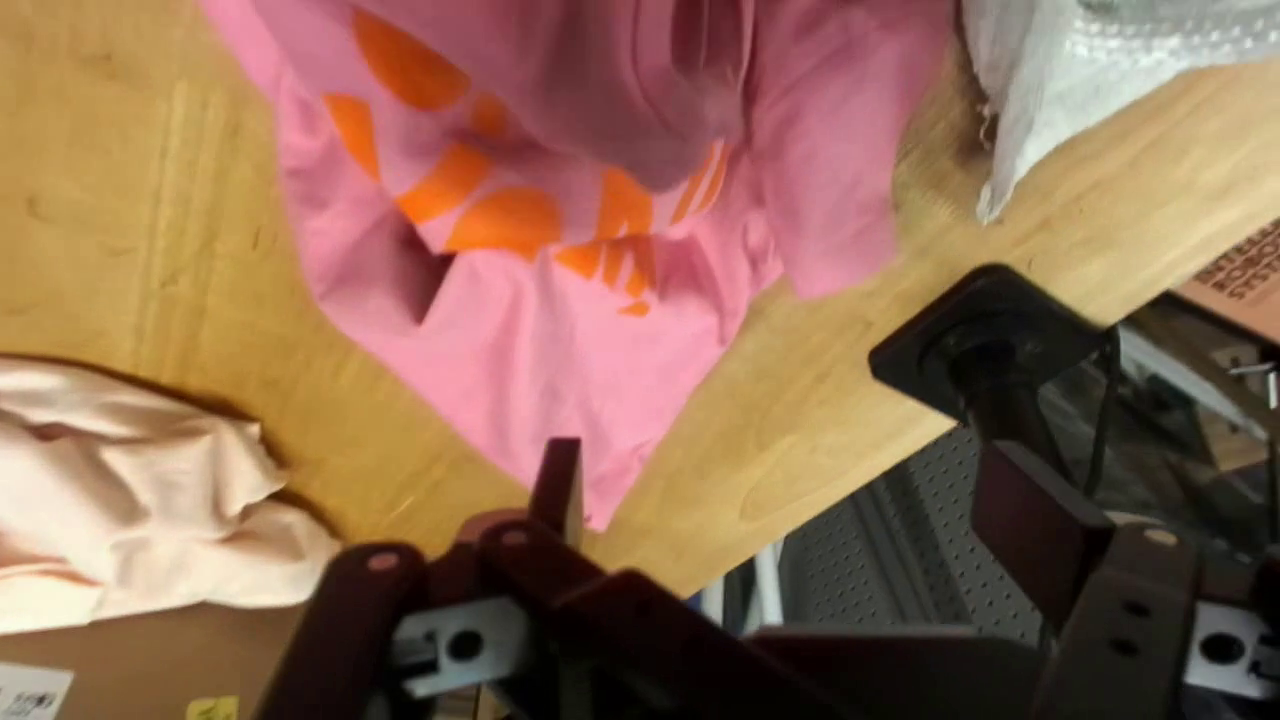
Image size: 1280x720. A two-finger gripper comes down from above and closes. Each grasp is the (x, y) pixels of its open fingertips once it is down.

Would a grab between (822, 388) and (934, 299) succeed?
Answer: No

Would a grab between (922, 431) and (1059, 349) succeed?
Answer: Yes

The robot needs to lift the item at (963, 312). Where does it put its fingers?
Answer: [[943, 456], [1110, 353]]

